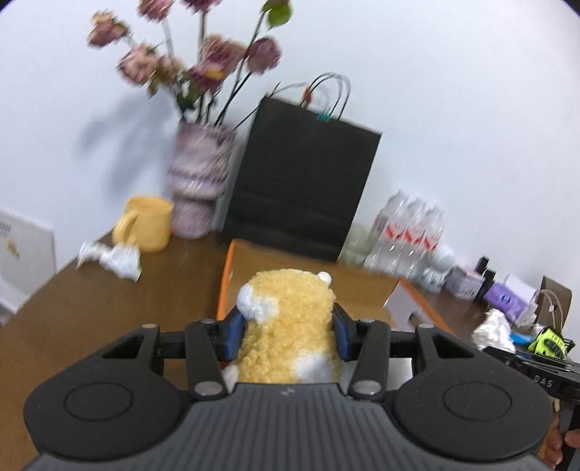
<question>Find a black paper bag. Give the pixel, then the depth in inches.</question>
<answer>column 301, row 181, 20.9 inches</answer>
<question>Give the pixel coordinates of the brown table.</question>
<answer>column 91, row 308</answer>
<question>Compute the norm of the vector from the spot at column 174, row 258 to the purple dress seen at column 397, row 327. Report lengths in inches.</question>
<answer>I can't see the purple dress here.</answer>
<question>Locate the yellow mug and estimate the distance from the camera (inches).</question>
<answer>column 145, row 225, 16.8 inches</answer>
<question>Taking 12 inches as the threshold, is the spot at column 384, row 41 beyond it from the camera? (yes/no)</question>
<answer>yes</answer>
